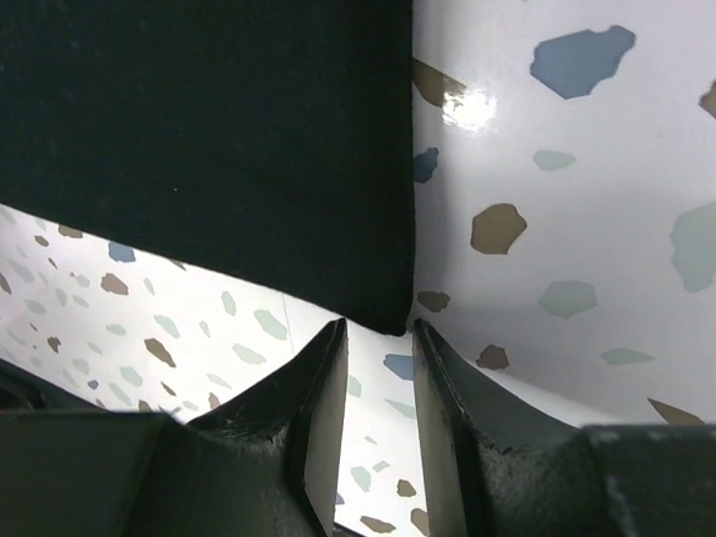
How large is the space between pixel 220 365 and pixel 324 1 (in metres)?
0.16

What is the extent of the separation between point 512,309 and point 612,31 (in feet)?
0.23

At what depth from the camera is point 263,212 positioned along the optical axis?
0.500 feet

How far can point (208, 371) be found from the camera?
23.0 centimetres

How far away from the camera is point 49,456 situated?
1.32 inches

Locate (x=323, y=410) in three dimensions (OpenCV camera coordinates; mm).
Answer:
(-7, 27, 93)

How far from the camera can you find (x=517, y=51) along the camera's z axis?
0.322ft

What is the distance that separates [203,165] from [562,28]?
0.356ft

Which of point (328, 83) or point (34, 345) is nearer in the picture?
point (328, 83)

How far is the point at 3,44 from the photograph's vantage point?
16.8 centimetres

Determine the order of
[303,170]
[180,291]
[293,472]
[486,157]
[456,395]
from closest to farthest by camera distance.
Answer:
[293,472], [456,395], [486,157], [303,170], [180,291]

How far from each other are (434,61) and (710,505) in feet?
0.33

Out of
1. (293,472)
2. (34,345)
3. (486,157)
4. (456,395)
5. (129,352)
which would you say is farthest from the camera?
(34,345)

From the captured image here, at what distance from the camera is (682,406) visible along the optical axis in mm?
119

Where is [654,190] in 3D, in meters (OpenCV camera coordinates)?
(0.061, -0.016, 0.098)

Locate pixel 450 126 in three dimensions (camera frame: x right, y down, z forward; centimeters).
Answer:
(2.1, -3.3, 11.3)

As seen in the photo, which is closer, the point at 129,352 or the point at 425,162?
the point at 425,162

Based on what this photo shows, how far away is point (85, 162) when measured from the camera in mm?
181

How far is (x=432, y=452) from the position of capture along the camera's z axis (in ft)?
0.31

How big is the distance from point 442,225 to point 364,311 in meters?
0.04

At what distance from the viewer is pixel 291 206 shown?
0.477 feet

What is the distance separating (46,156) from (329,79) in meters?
0.13
